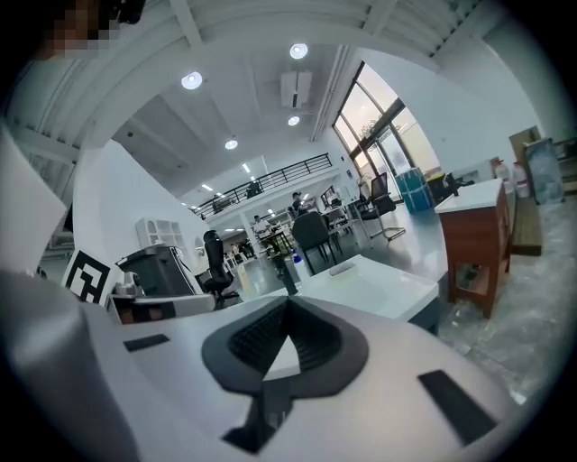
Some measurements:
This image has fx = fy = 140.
Query: How far back from the lens is the soap at [341, 268]? A rough figure will do.
Result: 0.5 m
Query: Distance of the point at [394, 237] relative to the soap at [341, 268]? A rough figure will do.
Result: 1.7 m
Query: Are the camera and the point at [288, 256] separated by more than 2 m? (Y/N)
Result: Y
